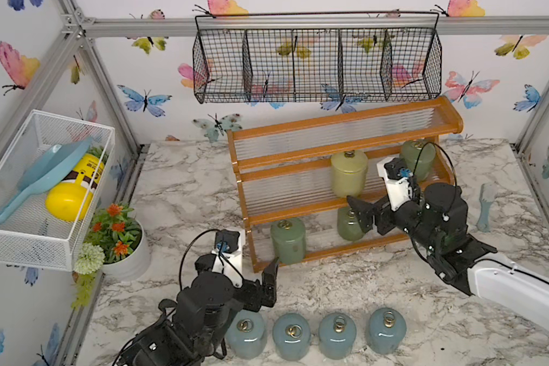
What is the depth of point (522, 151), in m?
1.253
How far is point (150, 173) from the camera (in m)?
1.183
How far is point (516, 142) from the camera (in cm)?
126.6
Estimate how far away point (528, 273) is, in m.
0.563
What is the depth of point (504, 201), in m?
1.112
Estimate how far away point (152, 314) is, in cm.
91.0
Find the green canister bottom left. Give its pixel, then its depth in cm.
(289, 234), 92.2 cm
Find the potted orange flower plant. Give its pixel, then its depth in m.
(116, 243), 0.868 m
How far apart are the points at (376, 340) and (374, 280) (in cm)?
16.3
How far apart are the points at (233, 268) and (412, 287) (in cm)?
50.7
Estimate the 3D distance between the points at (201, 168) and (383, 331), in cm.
68.9
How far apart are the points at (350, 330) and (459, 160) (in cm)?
64.8
